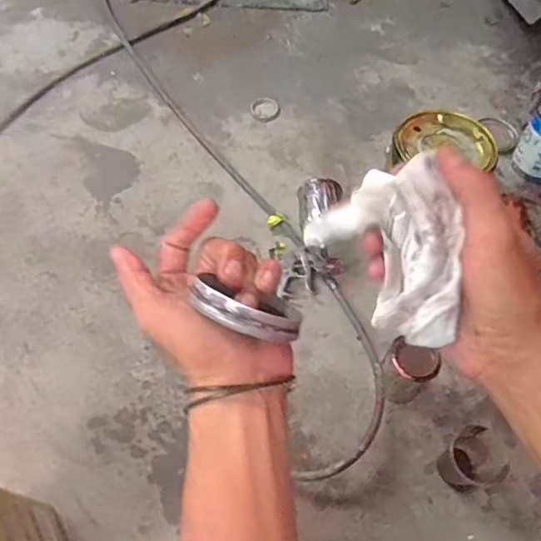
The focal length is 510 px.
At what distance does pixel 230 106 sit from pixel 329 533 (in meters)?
0.880

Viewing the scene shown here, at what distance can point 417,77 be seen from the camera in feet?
3.992

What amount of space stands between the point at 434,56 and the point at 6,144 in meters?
1.039

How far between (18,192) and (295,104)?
615mm

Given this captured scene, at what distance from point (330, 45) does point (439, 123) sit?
580 millimetres

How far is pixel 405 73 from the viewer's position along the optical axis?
1.228 m

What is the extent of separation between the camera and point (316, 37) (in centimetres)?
132.5

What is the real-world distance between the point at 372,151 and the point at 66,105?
678mm

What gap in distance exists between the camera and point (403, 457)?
2.510 feet

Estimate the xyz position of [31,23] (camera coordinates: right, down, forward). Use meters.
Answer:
(-0.612, -0.631, 1.314)

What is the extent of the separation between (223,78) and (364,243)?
99.2cm

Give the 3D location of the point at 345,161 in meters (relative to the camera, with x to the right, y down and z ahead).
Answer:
(0.158, -0.230, 1.081)

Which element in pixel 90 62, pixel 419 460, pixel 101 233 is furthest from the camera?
pixel 90 62

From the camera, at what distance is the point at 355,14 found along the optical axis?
1373 millimetres

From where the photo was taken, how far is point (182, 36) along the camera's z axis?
1.288 metres

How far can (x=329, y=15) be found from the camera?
138.1cm

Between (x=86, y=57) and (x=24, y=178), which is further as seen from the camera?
(x=86, y=57)

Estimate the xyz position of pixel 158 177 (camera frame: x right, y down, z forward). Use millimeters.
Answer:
(-227, -188, 1040)

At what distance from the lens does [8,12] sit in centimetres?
136.1

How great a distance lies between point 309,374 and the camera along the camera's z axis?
0.831 meters

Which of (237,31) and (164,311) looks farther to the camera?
(237,31)

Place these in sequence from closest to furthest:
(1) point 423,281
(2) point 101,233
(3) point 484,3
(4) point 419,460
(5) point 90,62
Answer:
(1) point 423,281, (4) point 419,460, (2) point 101,233, (5) point 90,62, (3) point 484,3
